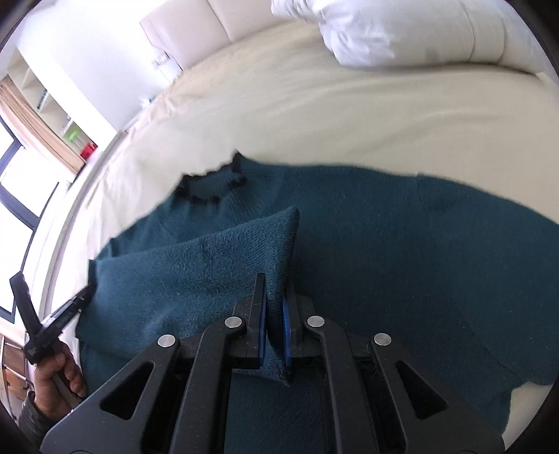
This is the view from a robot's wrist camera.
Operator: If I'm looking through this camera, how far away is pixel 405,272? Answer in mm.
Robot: Somewhere near 128 mm.
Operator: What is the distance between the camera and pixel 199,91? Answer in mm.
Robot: That's 530 mm.
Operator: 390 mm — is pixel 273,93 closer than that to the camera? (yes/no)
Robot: yes
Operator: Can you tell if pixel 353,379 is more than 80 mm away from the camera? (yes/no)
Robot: no
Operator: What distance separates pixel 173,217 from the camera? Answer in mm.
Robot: 254 mm.
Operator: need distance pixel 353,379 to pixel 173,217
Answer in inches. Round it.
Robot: Around 10 in, point to point.
